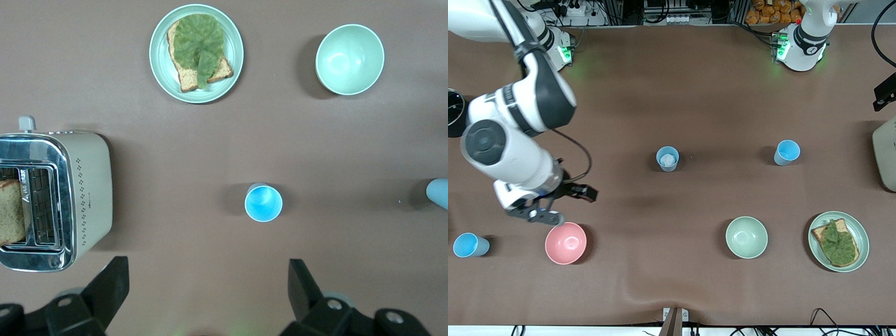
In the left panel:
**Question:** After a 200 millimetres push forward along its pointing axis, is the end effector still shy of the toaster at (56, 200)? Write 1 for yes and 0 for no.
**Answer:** 1

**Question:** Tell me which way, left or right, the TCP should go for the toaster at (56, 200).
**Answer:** left

